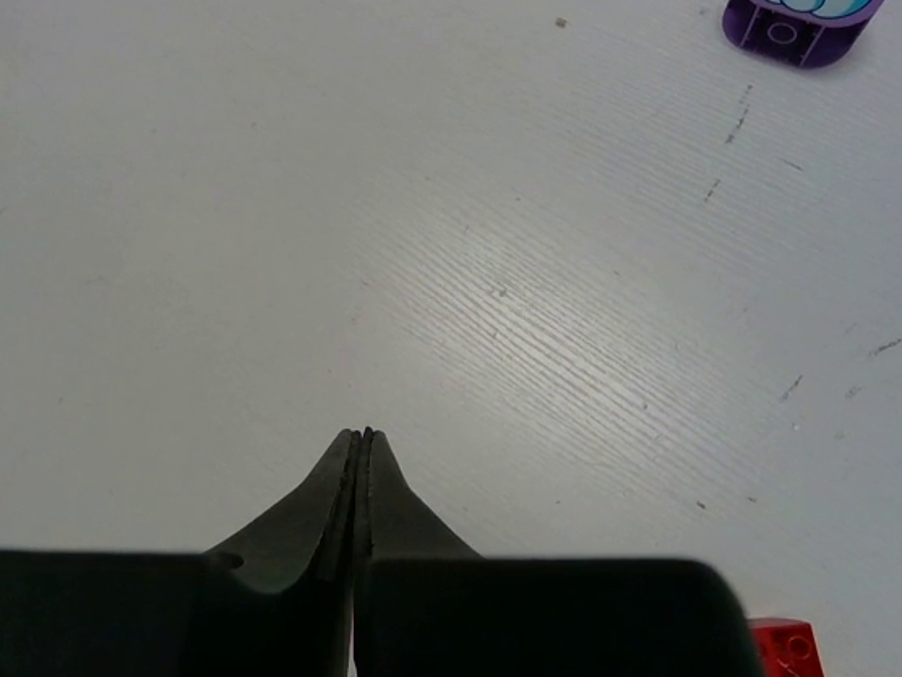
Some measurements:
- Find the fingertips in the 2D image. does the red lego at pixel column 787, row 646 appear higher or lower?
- lower
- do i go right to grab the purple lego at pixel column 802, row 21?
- yep
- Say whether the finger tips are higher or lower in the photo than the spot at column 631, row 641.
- higher
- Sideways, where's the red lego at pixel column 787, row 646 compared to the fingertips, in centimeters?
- right by 17.3 cm
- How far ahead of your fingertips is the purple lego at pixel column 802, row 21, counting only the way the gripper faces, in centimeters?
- ~23.5 cm
